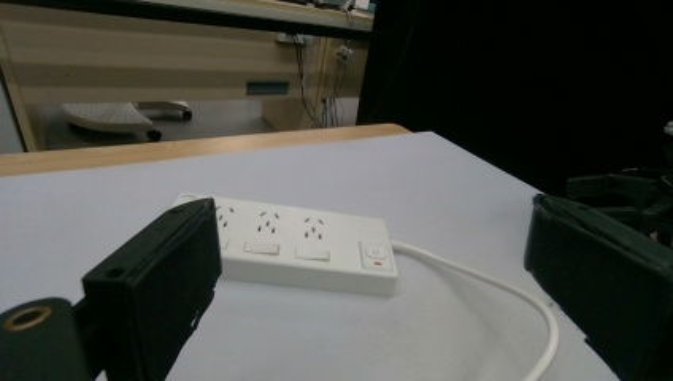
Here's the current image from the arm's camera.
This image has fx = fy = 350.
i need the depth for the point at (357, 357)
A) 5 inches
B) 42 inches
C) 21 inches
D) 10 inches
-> D
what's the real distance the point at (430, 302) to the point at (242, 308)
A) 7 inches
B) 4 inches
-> A
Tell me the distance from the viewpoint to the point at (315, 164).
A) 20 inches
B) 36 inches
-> A
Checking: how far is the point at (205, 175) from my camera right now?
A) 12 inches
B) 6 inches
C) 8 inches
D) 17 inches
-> D
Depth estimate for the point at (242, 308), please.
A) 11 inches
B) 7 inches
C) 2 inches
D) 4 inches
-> A
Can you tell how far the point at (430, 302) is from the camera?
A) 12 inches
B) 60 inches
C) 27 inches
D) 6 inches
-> A
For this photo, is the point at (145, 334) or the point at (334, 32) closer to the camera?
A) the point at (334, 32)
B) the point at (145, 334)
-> B
